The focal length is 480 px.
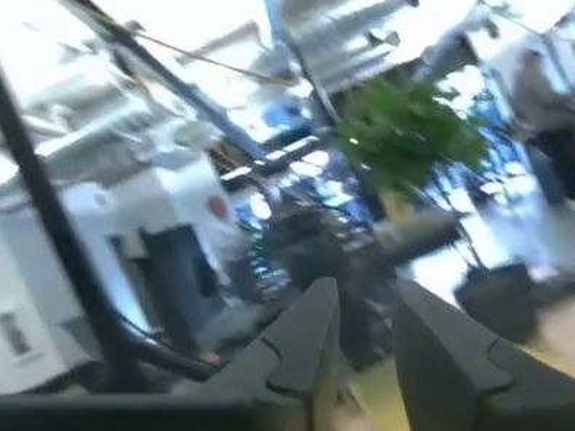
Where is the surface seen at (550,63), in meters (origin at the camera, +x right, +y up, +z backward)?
(2.633, 1.520, -4.522)

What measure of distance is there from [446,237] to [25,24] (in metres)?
3.431

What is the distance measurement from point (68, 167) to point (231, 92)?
1.758 meters

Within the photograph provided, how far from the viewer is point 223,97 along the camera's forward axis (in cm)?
496.7

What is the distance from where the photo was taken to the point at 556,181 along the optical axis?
441.4 cm

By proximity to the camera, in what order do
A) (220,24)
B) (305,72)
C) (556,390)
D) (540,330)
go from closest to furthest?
(556,390) → (540,330) → (220,24) → (305,72)

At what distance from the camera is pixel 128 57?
153.15 inches

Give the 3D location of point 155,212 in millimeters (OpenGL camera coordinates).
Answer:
(-1306, 29, -4875)

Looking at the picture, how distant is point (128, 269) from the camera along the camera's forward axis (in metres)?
4.654

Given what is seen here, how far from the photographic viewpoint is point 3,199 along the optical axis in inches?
160.54

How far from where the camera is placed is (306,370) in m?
0.066

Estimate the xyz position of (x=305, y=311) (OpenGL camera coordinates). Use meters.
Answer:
(0.003, -0.017, -0.085)

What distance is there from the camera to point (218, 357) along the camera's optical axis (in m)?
1.144

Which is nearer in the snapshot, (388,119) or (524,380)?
(524,380)

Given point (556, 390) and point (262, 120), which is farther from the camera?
point (262, 120)

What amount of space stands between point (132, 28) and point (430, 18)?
9.679 feet

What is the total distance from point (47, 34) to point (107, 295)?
341.2 centimetres

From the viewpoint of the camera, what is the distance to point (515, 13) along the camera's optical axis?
15.216ft

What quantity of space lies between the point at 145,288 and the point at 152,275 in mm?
139

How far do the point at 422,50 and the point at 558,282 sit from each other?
15.305 feet

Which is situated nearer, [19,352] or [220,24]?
[19,352]

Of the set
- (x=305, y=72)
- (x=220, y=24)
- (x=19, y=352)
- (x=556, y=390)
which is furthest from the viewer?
(x=305, y=72)

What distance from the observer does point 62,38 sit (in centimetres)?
364.6
